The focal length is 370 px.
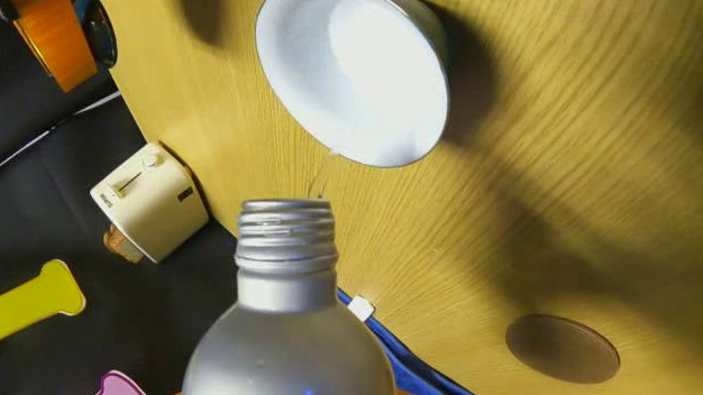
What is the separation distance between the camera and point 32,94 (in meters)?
0.485

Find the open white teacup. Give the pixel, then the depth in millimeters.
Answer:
(354, 70), 156 millimeters

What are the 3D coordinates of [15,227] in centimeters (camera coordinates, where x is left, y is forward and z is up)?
(65.7, 47.5, -4.6)

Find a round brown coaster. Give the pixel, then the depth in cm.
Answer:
(560,349), 22.3 cm

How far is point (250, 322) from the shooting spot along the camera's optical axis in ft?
0.272

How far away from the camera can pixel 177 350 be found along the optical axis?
42.6 centimetres

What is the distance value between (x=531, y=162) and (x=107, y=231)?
0.626 metres

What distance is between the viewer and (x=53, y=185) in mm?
516

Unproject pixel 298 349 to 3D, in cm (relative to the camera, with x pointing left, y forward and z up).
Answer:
(1.2, 7.8, -4.1)

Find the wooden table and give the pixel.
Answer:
[640, 158]

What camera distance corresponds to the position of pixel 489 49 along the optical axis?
13.3cm

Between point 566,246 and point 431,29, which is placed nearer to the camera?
point 431,29

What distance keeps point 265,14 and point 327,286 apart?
127 mm

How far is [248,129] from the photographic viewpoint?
0.315m

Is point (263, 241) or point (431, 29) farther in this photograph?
point (431, 29)

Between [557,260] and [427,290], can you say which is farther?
[427,290]

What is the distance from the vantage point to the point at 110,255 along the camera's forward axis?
19.57 inches

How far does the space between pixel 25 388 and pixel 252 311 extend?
56.9cm

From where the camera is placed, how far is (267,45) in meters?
0.150

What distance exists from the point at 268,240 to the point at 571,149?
0.448ft
